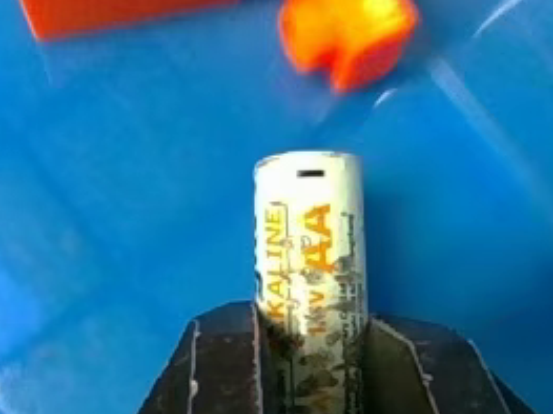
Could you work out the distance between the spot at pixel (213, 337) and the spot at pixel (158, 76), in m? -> The estimated distance from the spot at pixel (158, 76) to the spot at pixel (213, 337) is 0.043 m.
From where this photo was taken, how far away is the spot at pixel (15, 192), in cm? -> From the lens, the spot at pixel (15, 192) is about 12.1 cm away.
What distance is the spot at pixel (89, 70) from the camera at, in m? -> The depth of the spot at pixel (89, 70) is 0.127 m.
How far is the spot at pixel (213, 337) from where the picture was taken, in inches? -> Looking through the camera, the spot at pixel (213, 337) is about 4.2 in away.
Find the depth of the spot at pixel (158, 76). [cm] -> The distance from the camera to the spot at pixel (158, 76) is 12.7 cm.
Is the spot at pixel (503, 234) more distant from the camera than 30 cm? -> No
